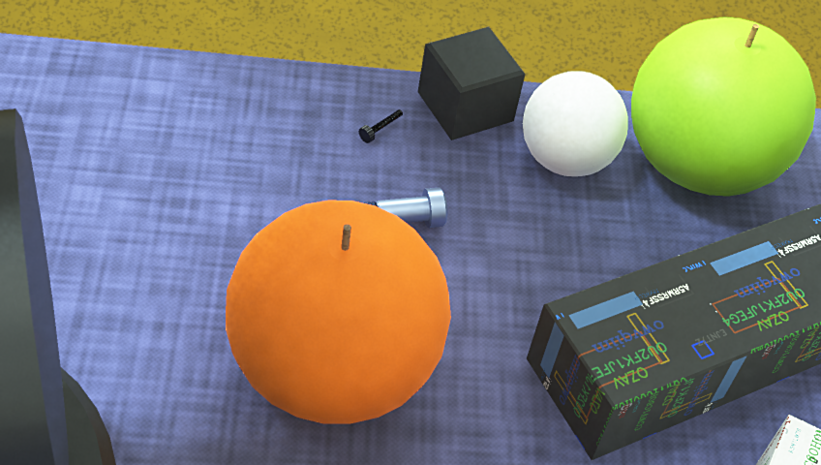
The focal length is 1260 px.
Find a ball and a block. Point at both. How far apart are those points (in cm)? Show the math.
Ball: at (575, 124), depth: about 49.1 cm
Block: at (470, 82), depth: about 50.7 cm
Difference in the image plane: about 4.4 cm
Depth difference = 50.7 - 49.1 = 1.6 cm
Straight-line distance = sqrt(difference in the image plane^2 + depth difference^2) = sqrt(4.4^2 + 1.6^2) = 4.7 cm
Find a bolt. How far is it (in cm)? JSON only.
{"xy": [370, 131], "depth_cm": 51.7}
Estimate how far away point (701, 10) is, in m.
1.56
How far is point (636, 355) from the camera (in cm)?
42.5
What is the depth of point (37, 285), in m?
0.30
